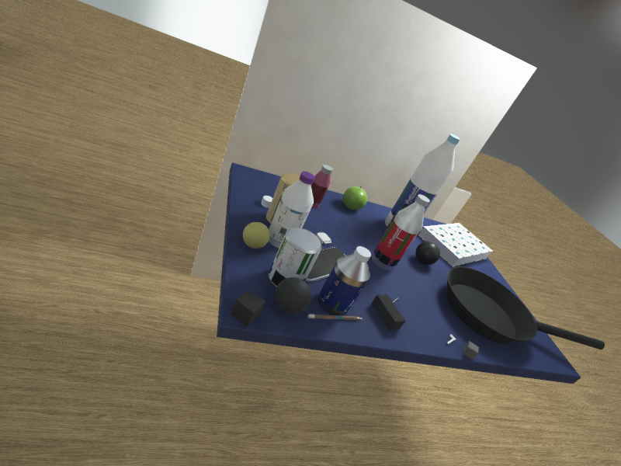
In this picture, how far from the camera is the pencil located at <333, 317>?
72.3 cm
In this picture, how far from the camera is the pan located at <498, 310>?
98.8 cm
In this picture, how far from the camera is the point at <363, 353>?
71.6 cm
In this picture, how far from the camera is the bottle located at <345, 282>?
69.3 cm
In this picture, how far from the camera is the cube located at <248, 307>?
61.9 cm
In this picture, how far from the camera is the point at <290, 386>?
134.8 cm
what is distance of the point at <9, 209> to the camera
149.7 cm
